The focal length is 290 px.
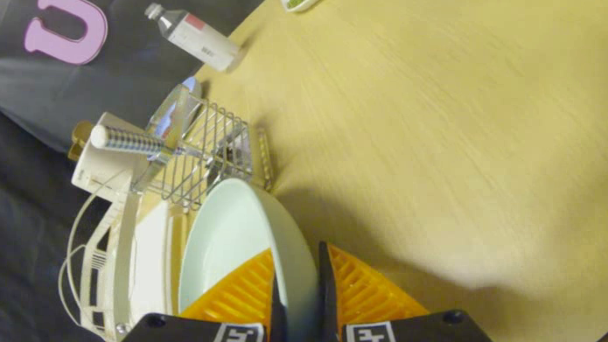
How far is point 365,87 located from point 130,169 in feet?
1.763

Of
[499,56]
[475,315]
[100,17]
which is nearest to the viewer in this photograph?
[475,315]

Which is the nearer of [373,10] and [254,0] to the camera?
[373,10]

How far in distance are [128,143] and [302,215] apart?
0.131 meters

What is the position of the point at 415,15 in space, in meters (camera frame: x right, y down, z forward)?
(0.095, -0.148, 0.194)

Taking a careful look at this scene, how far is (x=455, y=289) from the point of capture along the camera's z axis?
111 mm

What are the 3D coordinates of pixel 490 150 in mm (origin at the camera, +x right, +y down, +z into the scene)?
(94, -9, 123)

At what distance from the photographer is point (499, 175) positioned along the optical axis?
0.116 meters

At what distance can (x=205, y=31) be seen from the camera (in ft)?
1.280

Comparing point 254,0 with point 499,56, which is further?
point 254,0

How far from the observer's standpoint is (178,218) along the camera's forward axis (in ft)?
1.132

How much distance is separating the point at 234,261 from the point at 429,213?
0.502 ft

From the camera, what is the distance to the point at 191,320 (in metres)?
0.074

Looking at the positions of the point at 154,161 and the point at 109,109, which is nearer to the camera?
the point at 154,161

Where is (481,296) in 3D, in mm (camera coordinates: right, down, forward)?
(79, 69, 100)

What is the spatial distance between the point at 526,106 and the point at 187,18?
462 mm

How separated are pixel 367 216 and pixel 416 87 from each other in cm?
10.1

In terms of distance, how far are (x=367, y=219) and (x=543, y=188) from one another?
0.099 metres

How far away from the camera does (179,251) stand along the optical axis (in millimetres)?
311

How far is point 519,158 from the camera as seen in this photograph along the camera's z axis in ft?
0.362

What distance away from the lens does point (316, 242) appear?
0.182 m

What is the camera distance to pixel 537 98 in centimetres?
10.9

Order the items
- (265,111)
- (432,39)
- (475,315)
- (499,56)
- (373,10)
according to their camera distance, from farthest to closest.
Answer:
(265,111) → (373,10) → (432,39) → (499,56) → (475,315)
